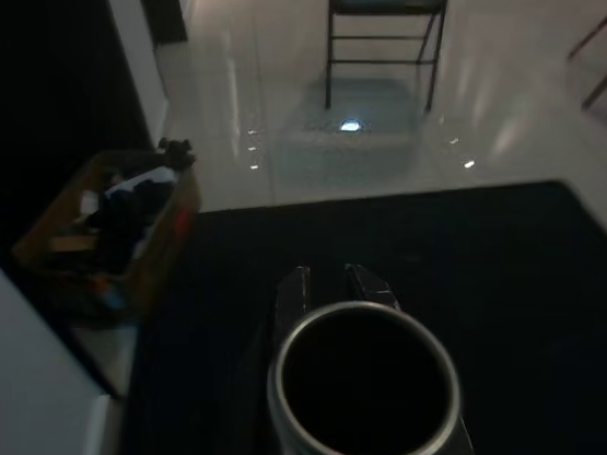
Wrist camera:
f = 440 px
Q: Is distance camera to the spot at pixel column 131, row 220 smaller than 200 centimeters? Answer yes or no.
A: yes
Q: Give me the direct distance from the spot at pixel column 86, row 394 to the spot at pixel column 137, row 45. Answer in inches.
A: 36 inches
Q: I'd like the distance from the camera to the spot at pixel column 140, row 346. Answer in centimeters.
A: 91 centimeters
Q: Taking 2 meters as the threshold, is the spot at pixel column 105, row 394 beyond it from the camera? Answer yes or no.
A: no
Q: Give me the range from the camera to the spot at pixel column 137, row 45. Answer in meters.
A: 1.21 meters
